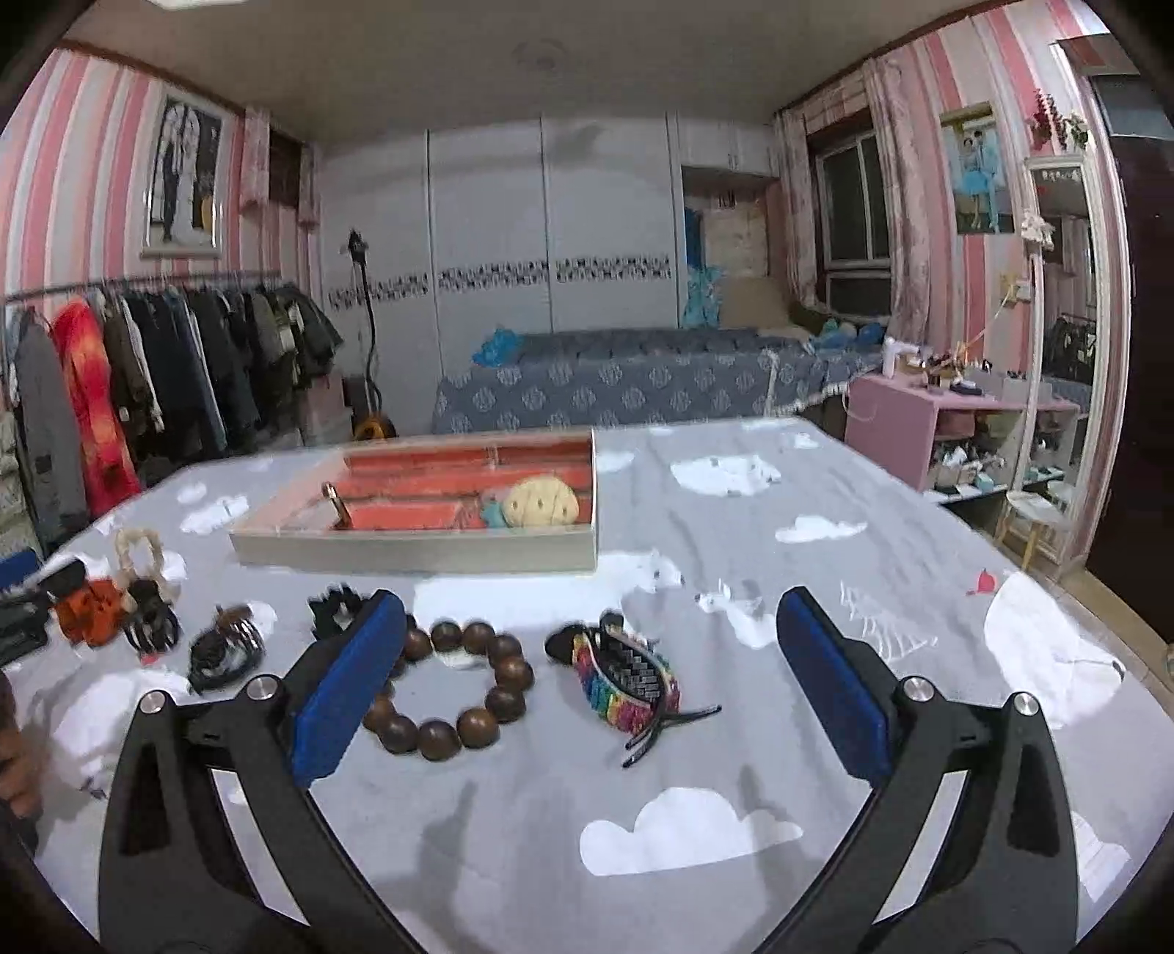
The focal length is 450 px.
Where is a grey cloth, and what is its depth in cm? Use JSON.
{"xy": [470, 846], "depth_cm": 12.2}
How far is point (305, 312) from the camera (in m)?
2.179
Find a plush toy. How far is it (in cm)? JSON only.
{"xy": [540, 501], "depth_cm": 33.6}
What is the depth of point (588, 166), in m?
3.004
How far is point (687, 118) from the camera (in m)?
2.847
